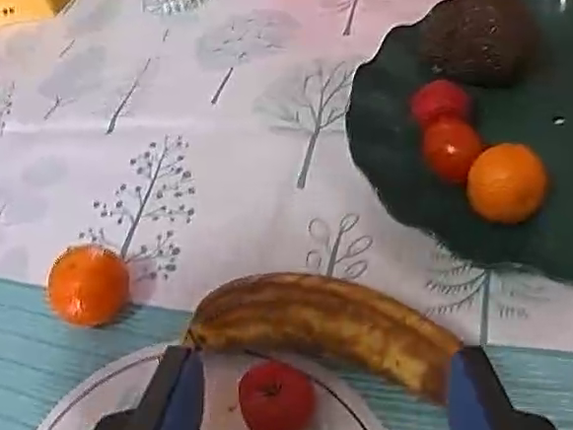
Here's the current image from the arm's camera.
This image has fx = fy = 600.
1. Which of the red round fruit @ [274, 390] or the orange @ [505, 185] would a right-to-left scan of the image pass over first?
the orange
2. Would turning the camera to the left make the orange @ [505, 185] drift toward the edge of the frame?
yes
